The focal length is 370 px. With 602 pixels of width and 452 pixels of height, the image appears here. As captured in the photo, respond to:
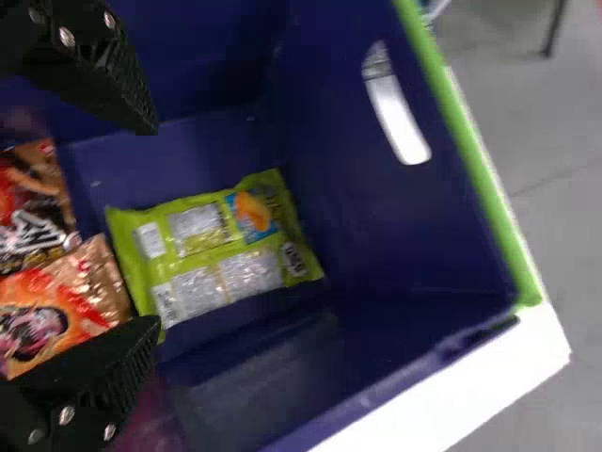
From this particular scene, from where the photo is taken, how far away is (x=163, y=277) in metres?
0.419

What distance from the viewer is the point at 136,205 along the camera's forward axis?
0.481m

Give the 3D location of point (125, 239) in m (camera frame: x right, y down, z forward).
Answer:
(-0.207, 0.018, 0.425)

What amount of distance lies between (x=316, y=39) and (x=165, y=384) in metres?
0.383

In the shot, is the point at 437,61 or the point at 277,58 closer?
the point at 437,61

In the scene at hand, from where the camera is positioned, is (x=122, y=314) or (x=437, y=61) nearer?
(x=437, y=61)

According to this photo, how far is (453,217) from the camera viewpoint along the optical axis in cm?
29.9

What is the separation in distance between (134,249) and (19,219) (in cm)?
11.8

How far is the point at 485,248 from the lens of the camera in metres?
0.281

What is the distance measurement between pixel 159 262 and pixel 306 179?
210mm

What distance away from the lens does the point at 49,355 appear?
1.226 ft

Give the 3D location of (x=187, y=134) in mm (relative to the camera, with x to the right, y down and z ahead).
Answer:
(-164, -125, 516)

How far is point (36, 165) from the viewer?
415mm

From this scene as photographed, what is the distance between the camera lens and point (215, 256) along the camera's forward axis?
17.45 inches

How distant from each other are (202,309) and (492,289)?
305 mm

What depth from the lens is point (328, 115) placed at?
407mm

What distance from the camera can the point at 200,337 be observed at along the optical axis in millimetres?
469

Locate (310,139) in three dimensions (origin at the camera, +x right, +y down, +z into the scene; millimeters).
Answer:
(7, -103, 455)

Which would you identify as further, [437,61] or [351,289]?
[351,289]

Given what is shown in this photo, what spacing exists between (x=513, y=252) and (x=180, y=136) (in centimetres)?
43.0

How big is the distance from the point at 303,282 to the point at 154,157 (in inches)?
10.41
